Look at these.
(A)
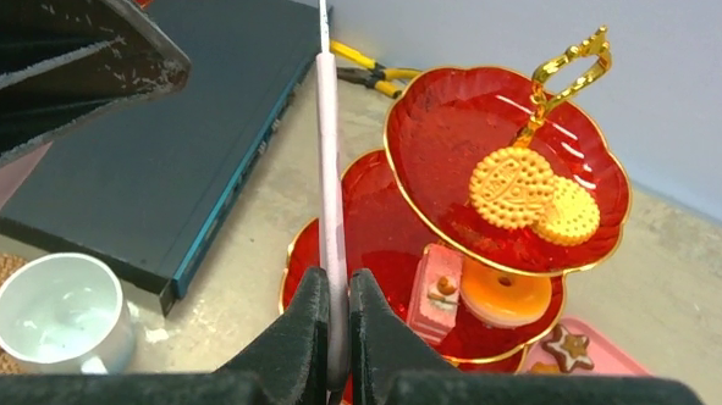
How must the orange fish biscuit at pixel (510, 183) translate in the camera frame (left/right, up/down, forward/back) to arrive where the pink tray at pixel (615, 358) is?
17.9 centimetres right, 15.9 centimetres down and 23.0 centimetres forward
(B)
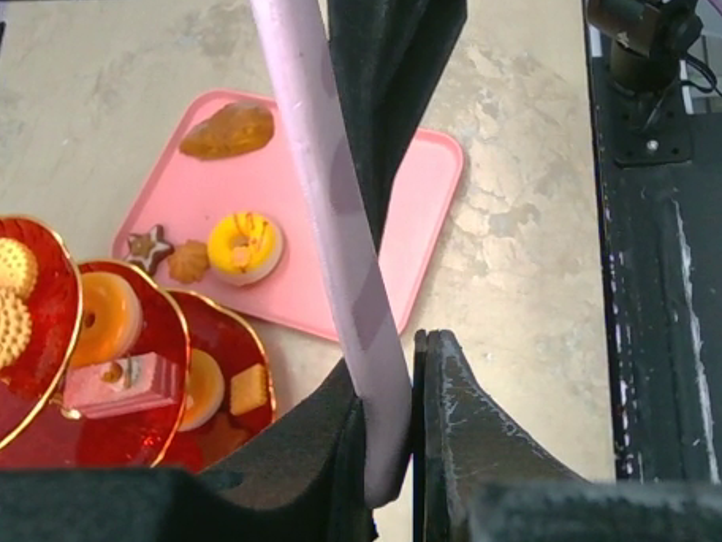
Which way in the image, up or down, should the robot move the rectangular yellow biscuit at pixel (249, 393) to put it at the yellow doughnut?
Up
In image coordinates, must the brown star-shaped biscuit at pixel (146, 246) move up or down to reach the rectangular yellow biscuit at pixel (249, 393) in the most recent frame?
Down
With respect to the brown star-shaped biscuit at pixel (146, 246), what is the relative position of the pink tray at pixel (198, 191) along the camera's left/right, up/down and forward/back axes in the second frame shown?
3.9 centimetres right, 5.5 centimetres up and 3.2 centimetres forward
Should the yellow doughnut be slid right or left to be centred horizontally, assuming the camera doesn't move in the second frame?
Right
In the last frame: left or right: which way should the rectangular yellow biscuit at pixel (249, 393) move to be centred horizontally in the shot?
Right
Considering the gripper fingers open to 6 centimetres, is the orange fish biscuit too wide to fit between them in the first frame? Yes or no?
No
